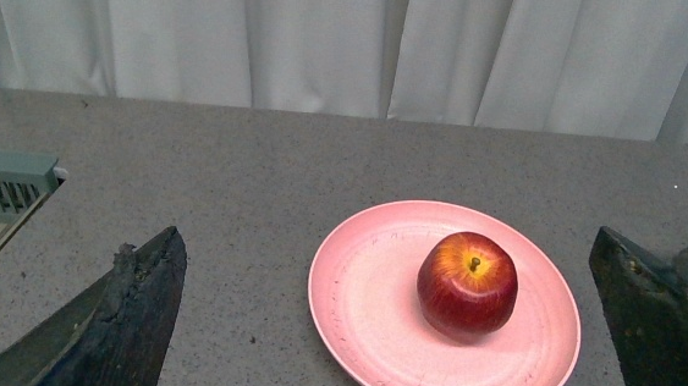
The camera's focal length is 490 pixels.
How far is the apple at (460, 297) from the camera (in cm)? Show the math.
True span: about 8.4 cm
Edge pixels: (438, 331), (497, 243)
Span in the image = sqrt((497 - 438)^2 + (331 - 243)^2) = 106 px
Distance from the camera = focal length * true span / span in the image = 490 * 8.4 / 106 = 38.8 cm
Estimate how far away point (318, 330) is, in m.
0.376
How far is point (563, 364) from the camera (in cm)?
36.9
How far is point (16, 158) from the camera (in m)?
0.598
